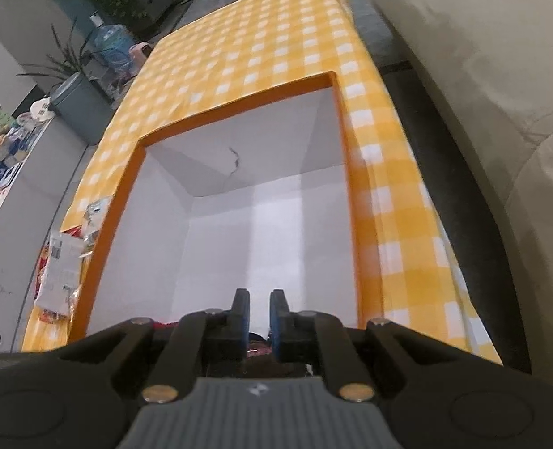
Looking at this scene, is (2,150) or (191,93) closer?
(191,93)

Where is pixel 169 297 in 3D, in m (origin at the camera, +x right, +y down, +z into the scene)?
(-0.111, 0.077, 0.333)

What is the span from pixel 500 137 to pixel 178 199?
1.467 feet

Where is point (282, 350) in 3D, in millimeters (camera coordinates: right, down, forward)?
(2, 35, 89)

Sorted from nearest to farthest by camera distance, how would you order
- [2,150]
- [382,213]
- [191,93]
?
[382,213], [191,93], [2,150]

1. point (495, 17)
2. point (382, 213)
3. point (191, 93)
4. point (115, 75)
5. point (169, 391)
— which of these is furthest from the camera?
point (115, 75)

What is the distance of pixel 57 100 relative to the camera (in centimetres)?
143.2

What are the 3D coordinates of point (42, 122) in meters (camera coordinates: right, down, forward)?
(-1.314, -0.573, 1.482)

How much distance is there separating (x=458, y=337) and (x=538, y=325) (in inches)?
9.79

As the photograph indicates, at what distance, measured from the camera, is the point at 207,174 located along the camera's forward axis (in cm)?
36.9

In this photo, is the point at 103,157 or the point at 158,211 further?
the point at 103,157

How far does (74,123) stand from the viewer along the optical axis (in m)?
1.570

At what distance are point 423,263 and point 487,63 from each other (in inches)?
14.70

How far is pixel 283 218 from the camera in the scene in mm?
340

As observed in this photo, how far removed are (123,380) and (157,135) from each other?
0.995 ft

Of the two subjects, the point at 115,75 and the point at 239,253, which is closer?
the point at 239,253

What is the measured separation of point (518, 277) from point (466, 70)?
0.341 m

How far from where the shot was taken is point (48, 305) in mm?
362

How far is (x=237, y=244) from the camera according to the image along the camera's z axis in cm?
34.6

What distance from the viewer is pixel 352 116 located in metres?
0.386

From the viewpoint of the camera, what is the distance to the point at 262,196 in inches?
14.43

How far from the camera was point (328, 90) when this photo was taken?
0.889 ft

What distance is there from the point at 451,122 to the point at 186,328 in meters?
0.681
